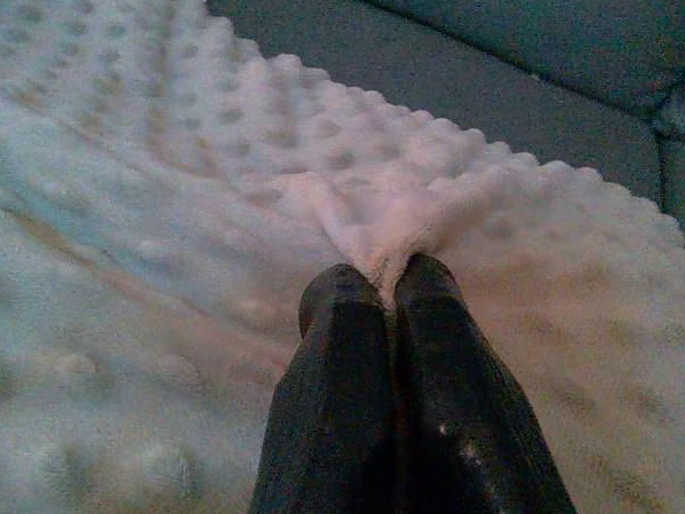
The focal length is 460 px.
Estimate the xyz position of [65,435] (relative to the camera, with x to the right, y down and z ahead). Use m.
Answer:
(-0.049, 0.031, 0.082)

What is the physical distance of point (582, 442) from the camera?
93mm

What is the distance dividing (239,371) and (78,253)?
0.052m

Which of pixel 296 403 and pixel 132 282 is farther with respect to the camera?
pixel 132 282

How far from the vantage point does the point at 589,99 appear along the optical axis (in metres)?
0.386

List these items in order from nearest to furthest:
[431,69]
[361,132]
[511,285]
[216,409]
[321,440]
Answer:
[321,440] → [216,409] → [511,285] → [361,132] → [431,69]

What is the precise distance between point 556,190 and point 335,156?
75 mm

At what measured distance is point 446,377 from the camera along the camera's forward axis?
0.062m

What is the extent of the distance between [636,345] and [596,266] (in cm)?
2.7

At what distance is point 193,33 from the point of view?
0.686 ft

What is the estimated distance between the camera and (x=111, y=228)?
0.115 m

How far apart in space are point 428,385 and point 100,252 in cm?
8.9

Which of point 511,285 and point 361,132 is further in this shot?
point 361,132

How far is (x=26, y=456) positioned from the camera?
0.257ft

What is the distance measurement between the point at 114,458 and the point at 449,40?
39.0cm

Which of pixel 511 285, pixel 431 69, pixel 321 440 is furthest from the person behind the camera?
pixel 431 69

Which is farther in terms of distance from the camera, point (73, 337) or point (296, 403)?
point (73, 337)

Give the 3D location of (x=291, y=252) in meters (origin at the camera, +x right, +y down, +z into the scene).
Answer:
(-0.012, -0.001, 0.109)

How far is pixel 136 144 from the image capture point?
0.450 feet

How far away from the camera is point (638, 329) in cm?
11.5

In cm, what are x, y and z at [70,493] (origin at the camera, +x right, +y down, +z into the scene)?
(-4.4, 3.9, 7.6)

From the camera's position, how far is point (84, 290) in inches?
4.09

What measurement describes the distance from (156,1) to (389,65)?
0.179 meters
